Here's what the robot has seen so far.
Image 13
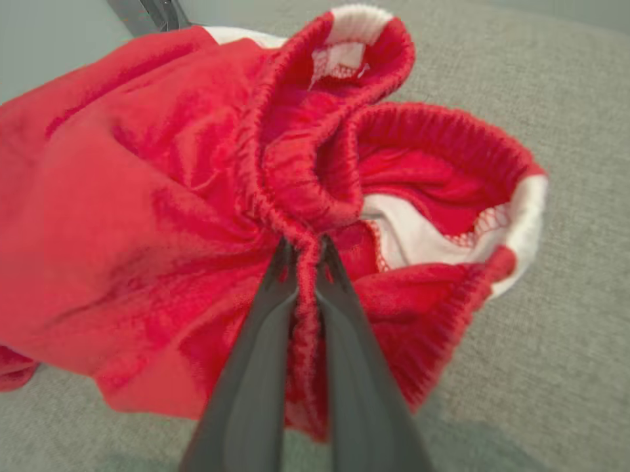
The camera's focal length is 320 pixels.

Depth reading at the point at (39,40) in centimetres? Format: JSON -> {"value_cm": 39.1}
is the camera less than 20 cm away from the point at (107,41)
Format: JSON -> {"value": false}
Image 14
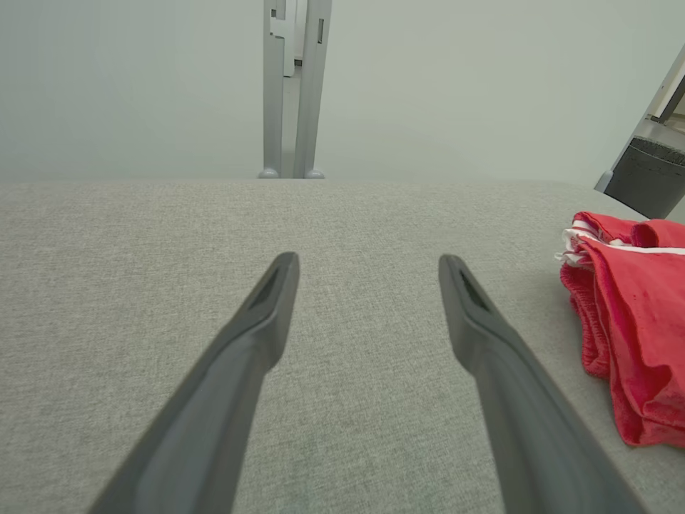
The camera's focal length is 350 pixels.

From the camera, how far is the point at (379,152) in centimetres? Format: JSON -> {"value_cm": 71.9}
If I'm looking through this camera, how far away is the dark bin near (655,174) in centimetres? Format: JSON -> {"value_cm": 98.2}
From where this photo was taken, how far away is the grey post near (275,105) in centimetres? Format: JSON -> {"value_cm": 60.8}
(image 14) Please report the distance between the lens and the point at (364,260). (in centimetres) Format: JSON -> {"value_cm": 27.2}
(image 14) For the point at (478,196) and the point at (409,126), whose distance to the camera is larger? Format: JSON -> {"value": "point at (409,126)"}
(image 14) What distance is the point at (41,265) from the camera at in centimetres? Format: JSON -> {"value_cm": 22.4}
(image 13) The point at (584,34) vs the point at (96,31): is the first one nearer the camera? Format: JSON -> {"value": true}
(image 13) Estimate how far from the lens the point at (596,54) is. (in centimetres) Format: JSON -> {"value_cm": 14.7}
